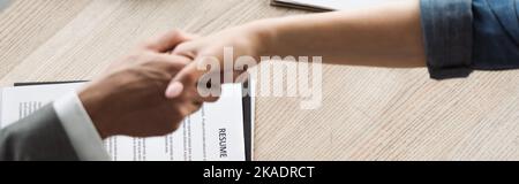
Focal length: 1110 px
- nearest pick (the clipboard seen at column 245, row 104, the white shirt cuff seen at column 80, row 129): the white shirt cuff
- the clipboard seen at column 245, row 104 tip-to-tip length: 31 centimetres
